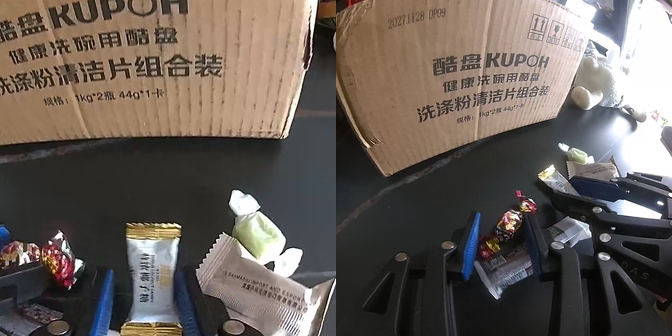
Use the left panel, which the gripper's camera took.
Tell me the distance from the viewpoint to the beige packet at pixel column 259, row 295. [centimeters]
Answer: 9.4 cm
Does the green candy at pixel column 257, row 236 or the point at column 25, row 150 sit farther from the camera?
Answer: The point at column 25, row 150
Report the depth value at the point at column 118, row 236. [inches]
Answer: 5.5 in
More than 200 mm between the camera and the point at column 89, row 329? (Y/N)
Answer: N
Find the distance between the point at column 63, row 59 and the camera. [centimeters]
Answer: 13.2 cm
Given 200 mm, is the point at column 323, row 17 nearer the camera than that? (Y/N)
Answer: N
